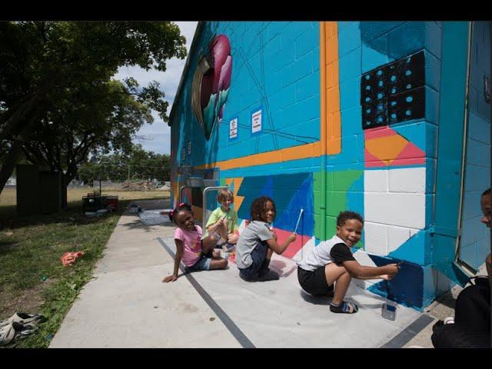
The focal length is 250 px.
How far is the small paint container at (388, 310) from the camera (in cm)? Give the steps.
Edges: (389, 303), (389, 320)
Physical size ≈ 14.3 cm
Apparent size = 320 - 303 = 17 px
Depth = focal length × physical size / apparent size = 250 × 14.3 / 17 = 210.3 cm
